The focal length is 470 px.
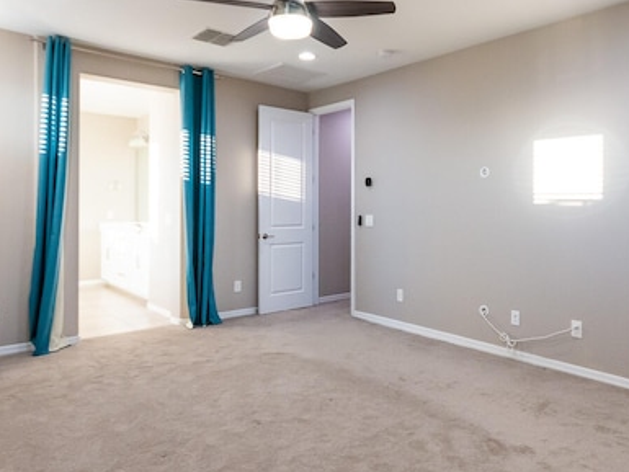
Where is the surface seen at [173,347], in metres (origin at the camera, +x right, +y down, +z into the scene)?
(-1.27, 1.02, 4.51)

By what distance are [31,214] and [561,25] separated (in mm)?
4827

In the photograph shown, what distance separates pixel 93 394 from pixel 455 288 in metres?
3.11

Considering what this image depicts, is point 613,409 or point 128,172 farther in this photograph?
point 128,172

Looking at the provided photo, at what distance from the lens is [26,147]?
442 cm

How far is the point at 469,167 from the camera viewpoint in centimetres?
428

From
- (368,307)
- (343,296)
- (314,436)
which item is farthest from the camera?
(343,296)

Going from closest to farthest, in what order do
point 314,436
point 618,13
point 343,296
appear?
point 314,436 < point 618,13 < point 343,296

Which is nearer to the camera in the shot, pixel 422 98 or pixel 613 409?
pixel 613 409

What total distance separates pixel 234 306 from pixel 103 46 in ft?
9.83

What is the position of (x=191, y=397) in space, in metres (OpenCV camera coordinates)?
(-0.81, 1.09, 3.30)

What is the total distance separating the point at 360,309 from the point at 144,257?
2.97m

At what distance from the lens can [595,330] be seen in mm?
3383

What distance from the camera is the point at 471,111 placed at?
424 cm

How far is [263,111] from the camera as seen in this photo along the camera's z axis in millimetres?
5659

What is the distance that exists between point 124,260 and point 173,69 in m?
3.15

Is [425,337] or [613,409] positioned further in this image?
[425,337]

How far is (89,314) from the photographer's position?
5975 millimetres

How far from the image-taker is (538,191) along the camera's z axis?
3734mm

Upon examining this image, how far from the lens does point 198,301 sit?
5220 millimetres

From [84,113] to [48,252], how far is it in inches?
173

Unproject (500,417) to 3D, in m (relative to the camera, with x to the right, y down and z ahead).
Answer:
(1.16, 1.12, 2.81)

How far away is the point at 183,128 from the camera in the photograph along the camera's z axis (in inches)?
203
